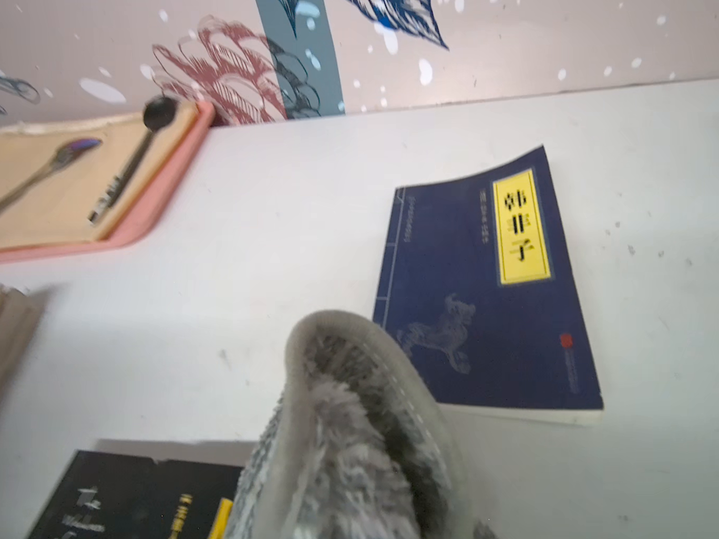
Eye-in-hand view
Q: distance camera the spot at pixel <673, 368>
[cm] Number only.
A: 17.9
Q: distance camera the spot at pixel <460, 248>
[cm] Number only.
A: 22.5
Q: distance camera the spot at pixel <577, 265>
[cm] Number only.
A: 20.9
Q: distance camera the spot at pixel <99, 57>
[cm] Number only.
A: 41.9
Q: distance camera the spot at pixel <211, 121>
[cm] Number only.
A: 43.9
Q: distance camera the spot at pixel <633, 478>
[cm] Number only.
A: 16.7
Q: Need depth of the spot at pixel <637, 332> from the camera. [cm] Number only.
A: 18.8
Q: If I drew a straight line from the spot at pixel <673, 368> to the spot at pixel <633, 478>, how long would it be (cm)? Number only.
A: 5.5
